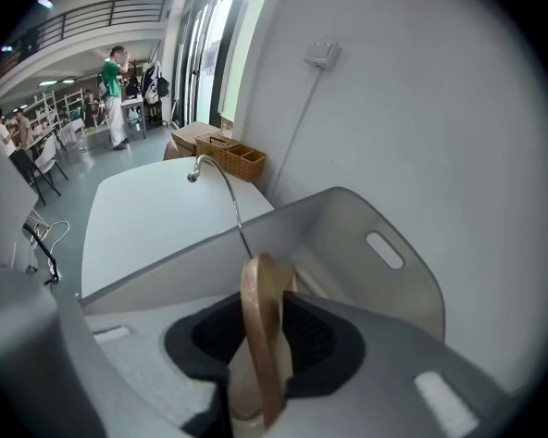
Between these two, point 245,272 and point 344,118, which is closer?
point 245,272

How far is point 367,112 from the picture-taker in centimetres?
27.4

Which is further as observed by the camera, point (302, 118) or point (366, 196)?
point (302, 118)

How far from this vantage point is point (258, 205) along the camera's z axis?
0.488m

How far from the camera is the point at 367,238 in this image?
0.224 metres

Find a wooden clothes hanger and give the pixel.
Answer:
(257, 297)

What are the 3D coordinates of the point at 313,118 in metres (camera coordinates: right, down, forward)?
(0.127, -0.319, 0.383)

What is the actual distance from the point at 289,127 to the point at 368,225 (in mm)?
431

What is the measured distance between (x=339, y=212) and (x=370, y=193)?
0.207 metres

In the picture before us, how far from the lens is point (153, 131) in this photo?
210.6 cm

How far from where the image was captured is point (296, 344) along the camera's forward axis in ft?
0.246

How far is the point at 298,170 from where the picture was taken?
1.638 feet

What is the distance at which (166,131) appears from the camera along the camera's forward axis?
87.28 inches

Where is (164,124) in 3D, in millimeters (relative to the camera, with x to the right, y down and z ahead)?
(-2404, -2133, 2256)

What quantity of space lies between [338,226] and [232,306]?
0.222m

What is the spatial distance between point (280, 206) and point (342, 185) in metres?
0.288

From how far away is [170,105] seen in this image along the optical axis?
79.14 inches
